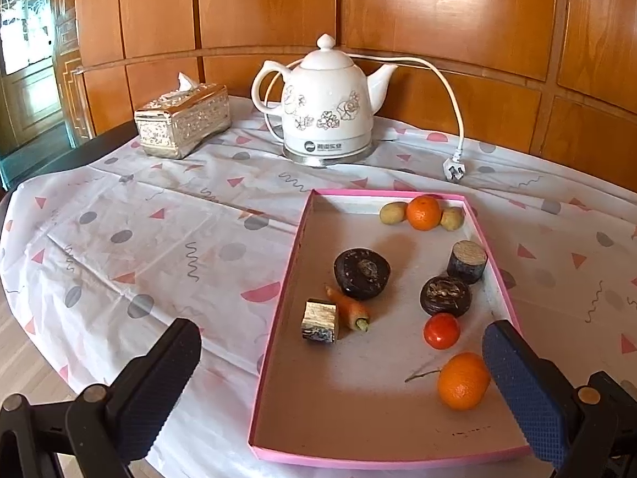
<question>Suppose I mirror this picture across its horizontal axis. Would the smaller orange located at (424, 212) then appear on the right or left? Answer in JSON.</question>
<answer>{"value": "right"}</answer>
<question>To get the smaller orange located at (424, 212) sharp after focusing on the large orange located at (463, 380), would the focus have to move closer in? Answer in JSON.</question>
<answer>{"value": "no"}</answer>
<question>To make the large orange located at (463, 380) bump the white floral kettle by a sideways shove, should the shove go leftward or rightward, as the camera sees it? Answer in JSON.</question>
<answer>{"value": "leftward"}</answer>
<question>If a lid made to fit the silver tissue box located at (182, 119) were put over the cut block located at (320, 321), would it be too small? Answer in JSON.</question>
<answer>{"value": "no"}</answer>
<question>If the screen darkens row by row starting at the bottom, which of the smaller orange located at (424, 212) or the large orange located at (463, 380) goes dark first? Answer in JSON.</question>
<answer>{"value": "the large orange"}</answer>
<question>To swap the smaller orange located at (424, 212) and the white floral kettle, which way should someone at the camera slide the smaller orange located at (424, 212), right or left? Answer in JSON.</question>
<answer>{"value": "left"}</answer>
